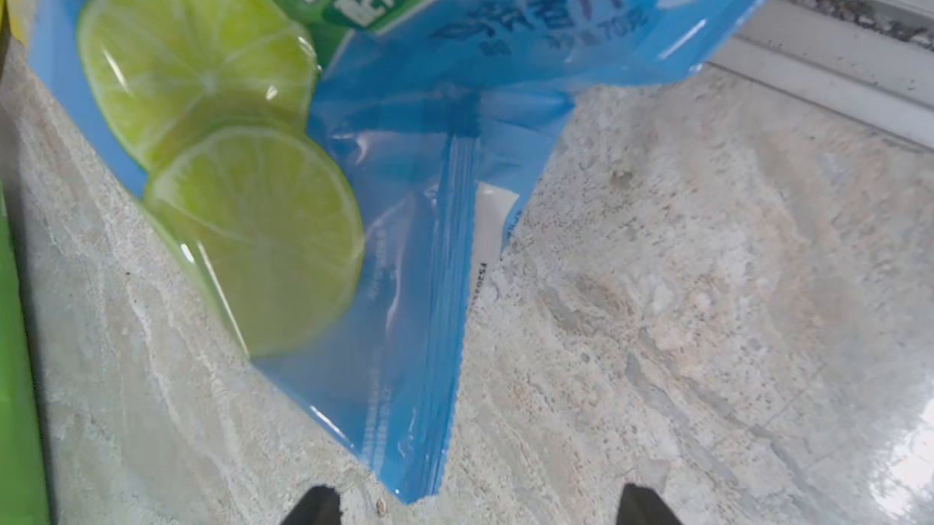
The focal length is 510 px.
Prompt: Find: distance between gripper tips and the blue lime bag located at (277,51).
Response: 86 mm, roughly.

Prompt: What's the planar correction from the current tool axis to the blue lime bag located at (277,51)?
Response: It's 37 mm to the left and 72 mm up in the gripper's frame.

